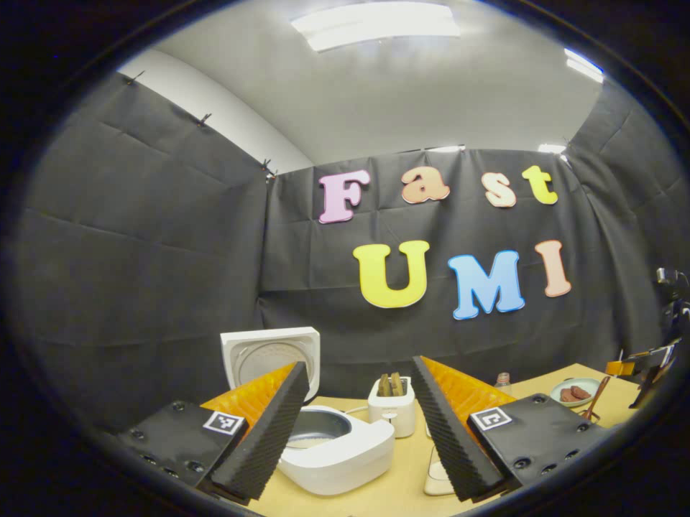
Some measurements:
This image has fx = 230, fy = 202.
Say which is nearer to the lens: pixel (456, 114) or pixel (491, 334).
pixel (491, 334)
From the camera, how far is pixel (413, 351)? Give it in inches.
about 33.8 inches
Less than 13 inches between the lens and pixel (190, 243)?
nope
For this image, determine the depth of pixel (213, 220). Give it in inches.
about 37.8 inches
What's the depth to pixel (285, 419)? Give it in inches.
about 3.5 inches
Depth to pixel (420, 207), please. Give it in inches.
about 42.2 inches
distance pixel (456, 114) and pixel (491, 334)
Give it in inches.
about 107.9 inches
Please determine how far apart pixel (413, 351) and pixel (190, 243) are. Give it in inches.
about 42.5 inches
